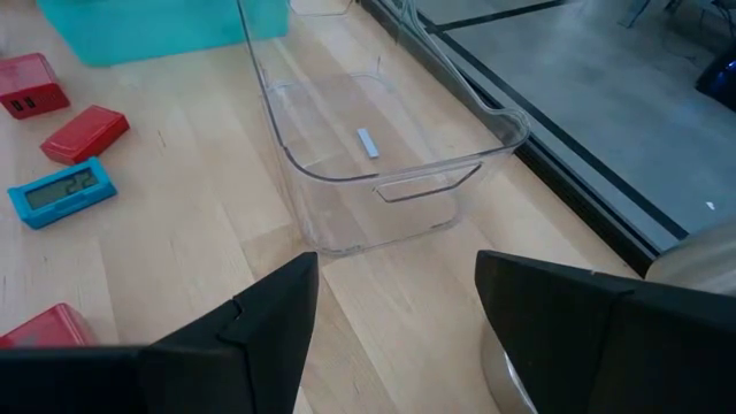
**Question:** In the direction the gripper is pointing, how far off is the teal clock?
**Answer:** 18.2 cm

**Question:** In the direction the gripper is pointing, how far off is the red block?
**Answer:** 23.2 cm

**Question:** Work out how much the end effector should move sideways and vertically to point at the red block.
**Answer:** Left: 26.0 cm and up: 0.1 cm

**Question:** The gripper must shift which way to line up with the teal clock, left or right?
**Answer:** Left

